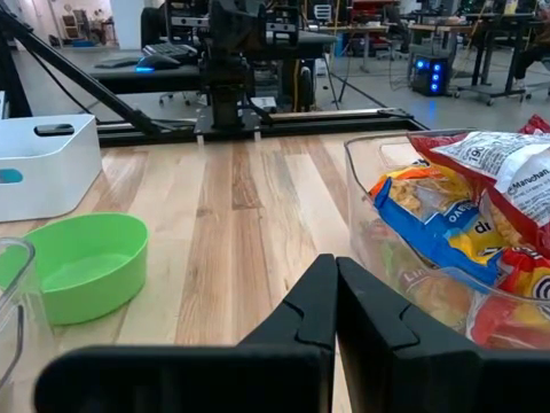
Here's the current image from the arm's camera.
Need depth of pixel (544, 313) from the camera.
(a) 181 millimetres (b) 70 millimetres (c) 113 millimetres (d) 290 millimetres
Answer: a
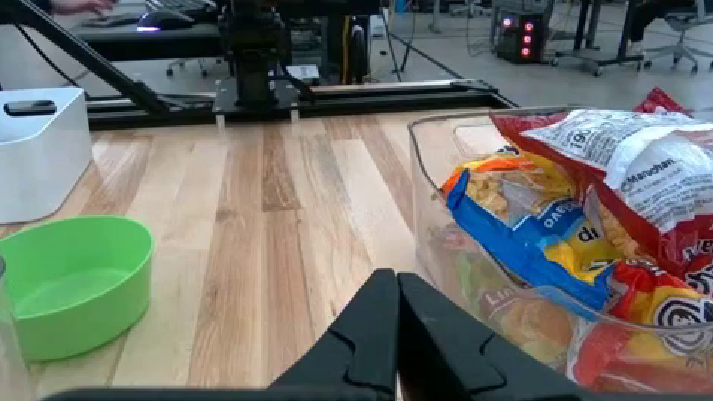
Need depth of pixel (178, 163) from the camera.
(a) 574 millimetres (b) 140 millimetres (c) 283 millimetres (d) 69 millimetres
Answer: a
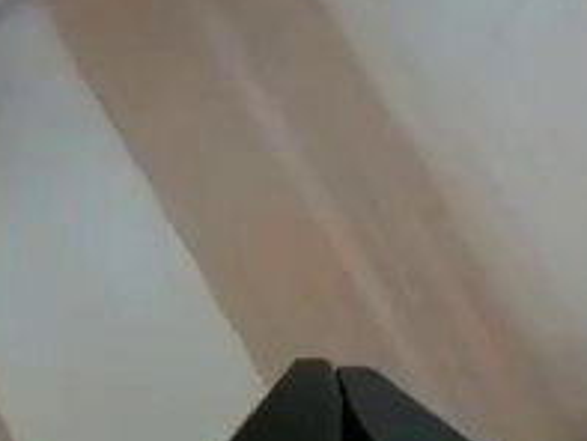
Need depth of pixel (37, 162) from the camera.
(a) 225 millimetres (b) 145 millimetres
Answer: b
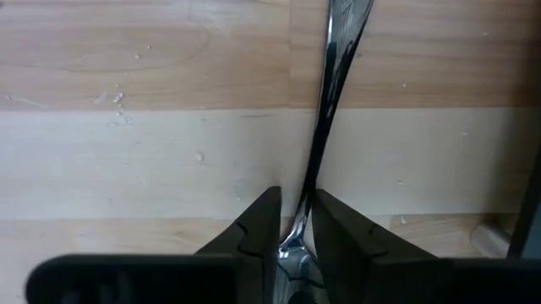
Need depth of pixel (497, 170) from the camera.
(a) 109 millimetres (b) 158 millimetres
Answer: a
